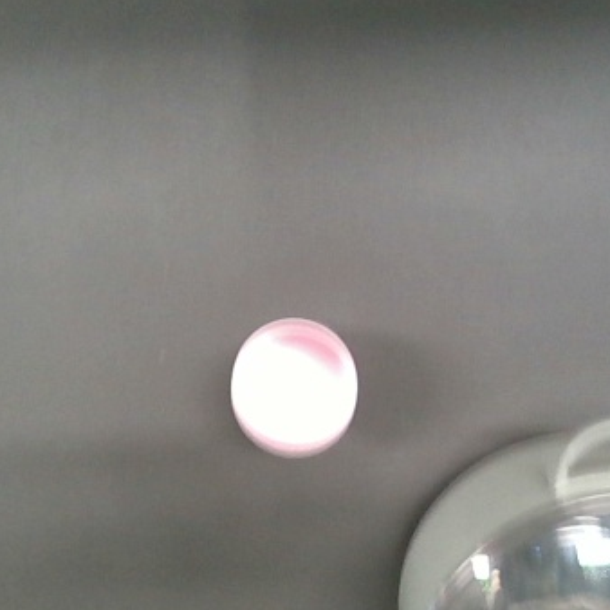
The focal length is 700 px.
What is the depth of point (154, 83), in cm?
47.0
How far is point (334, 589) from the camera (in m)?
0.54
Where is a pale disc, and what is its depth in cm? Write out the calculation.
Position in the image: (295, 388)
Edge pixels: (230, 388), (358, 388)
Span in the image = 358 - 230 = 128 px
True span ≈ 8.4 cm
Depth = focal length * true span / span in the image = 700 * 8.4 / 128 = 45.9 cm
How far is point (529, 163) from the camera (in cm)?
46.0
